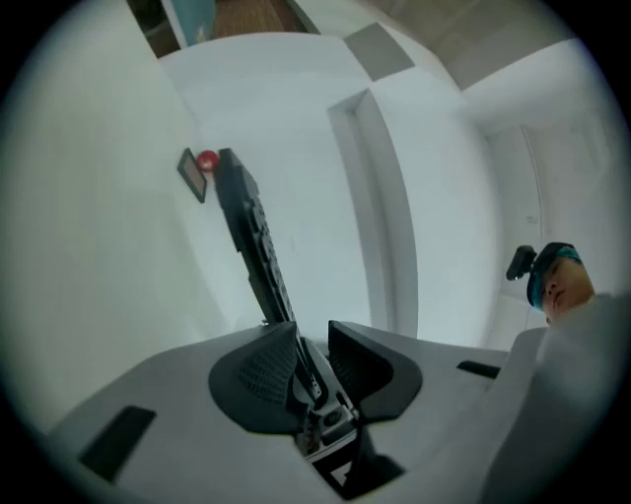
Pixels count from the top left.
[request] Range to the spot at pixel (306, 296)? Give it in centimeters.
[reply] About 61.8 centimeters from the camera.
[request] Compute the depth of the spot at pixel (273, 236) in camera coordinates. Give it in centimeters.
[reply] It's roughly 56.4 centimeters from the lens.
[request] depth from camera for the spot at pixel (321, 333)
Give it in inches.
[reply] About 25.7 inches.
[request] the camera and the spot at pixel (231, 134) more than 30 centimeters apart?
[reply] Yes
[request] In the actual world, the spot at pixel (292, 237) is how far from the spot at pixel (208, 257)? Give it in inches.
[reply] Best guess: 12.8 inches.
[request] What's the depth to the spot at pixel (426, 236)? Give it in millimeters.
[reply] Estimated at 544 millimeters.
